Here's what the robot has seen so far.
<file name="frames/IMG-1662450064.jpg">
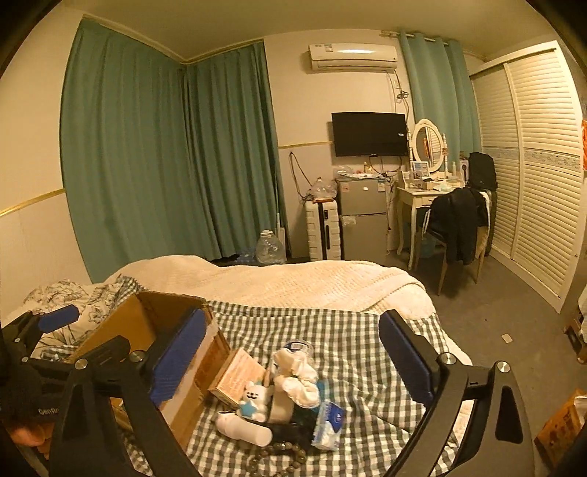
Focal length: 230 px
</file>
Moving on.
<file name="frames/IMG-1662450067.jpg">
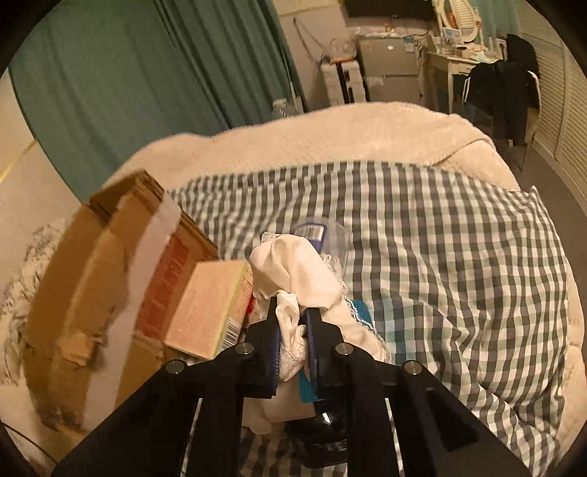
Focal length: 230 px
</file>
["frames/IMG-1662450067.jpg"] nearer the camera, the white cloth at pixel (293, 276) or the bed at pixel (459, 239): the white cloth
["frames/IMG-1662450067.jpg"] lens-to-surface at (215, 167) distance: 0.43 meters
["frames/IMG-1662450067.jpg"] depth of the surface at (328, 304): 0.11 meters
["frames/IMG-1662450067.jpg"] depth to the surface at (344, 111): 0.41 meters
